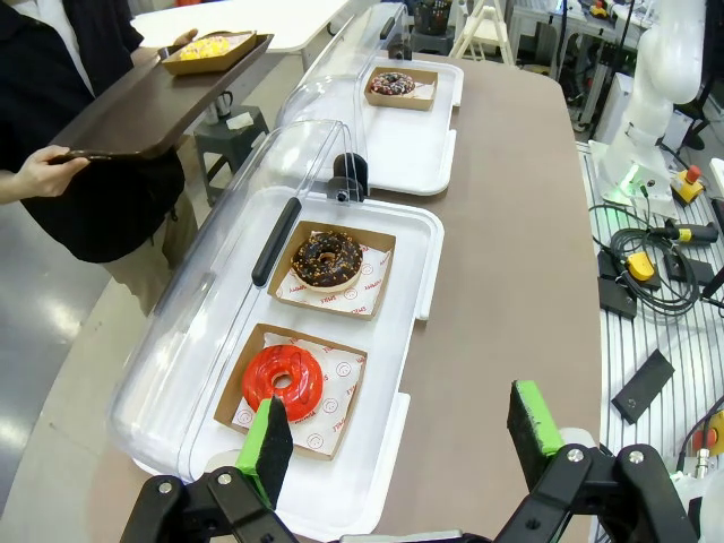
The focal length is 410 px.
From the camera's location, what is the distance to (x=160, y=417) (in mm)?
437

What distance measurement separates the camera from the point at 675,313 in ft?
2.073

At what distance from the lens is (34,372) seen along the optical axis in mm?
1380

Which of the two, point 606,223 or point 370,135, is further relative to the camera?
point 606,223

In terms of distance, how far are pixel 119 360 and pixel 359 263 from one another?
53.63 inches

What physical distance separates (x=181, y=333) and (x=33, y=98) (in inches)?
18.70

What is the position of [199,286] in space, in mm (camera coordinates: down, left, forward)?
(14, 224, 538)

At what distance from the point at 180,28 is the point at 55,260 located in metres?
1.337

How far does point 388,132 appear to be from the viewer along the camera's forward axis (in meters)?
0.738

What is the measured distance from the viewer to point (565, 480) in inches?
2.92

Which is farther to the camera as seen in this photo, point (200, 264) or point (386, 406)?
point (200, 264)

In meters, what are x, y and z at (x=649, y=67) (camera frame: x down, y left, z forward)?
(-0.435, -0.600, 0.615)

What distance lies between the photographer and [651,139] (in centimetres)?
71.6

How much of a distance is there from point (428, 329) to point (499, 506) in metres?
0.235

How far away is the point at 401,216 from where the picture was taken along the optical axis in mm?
593

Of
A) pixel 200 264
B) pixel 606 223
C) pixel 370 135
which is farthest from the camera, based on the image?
pixel 606 223

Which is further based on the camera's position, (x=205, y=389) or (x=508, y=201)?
(x=508, y=201)

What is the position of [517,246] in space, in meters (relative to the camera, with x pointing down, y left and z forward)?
(-0.046, -0.236, 0.585)

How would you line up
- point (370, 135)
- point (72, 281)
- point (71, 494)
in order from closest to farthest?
point (370, 135)
point (71, 494)
point (72, 281)

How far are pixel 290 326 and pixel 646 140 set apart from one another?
842 mm

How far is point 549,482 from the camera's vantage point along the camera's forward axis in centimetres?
7.5

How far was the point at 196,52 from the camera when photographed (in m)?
0.548

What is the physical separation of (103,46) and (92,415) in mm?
1339
